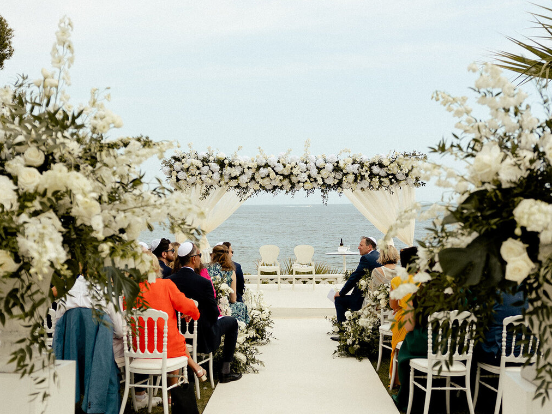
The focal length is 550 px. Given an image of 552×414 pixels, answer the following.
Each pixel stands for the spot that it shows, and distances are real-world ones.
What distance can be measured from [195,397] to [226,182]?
182 inches

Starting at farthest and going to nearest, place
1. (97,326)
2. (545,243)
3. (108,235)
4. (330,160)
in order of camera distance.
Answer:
(330,160) > (97,326) > (108,235) > (545,243)

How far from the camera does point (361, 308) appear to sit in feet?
23.0

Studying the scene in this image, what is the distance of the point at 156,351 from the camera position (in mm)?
4273

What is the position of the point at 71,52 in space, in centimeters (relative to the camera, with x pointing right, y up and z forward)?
(-77, 58, 208)

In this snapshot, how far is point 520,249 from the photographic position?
1642 mm

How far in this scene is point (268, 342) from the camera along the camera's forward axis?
23.9ft

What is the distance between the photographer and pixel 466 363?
13.9 feet

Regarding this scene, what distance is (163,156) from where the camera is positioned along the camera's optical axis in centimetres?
208

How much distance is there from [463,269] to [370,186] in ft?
23.5

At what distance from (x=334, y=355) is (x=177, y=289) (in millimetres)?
2719

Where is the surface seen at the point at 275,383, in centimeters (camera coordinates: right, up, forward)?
(-1, -176, 549)

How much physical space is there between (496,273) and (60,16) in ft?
5.83

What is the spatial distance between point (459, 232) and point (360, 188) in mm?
7085

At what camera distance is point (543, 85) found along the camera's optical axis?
1.86m

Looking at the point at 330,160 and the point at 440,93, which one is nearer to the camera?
the point at 440,93

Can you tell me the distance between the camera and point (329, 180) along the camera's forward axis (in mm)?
8677

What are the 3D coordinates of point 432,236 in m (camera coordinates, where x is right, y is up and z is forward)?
(0.55, -0.10, 1.90)

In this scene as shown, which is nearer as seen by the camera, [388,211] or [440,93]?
[440,93]

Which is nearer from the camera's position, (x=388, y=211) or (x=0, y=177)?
(x=0, y=177)

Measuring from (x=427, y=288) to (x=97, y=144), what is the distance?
1.29 meters

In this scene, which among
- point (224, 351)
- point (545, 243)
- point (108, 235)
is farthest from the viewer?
point (224, 351)

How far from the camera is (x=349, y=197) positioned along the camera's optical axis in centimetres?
910
